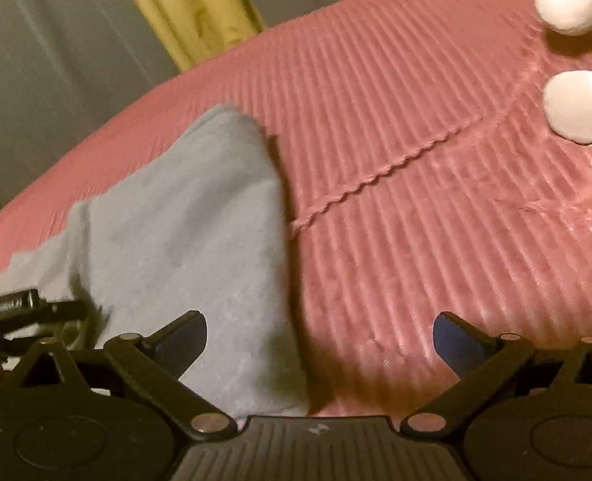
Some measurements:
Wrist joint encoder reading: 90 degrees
Input: How far is the point at pixel x=195, y=240 away from the surface at x=514, y=192? Use a full sentence.
Output: The distance of the point at pixel x=195, y=240 from the surface at x=514, y=192 is about 24.1 centimetres.
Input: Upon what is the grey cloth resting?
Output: The grey cloth is resting on a ribbed, reddish-pink fabric surface.
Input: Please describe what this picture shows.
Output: The picture shows a black gripper in front of a folded grey cloth on a ribbed reddish-pink fabric, with yellow and grey material at the upper left and two pale rounded objects at the upper right.
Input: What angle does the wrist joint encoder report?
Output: 90 degrees
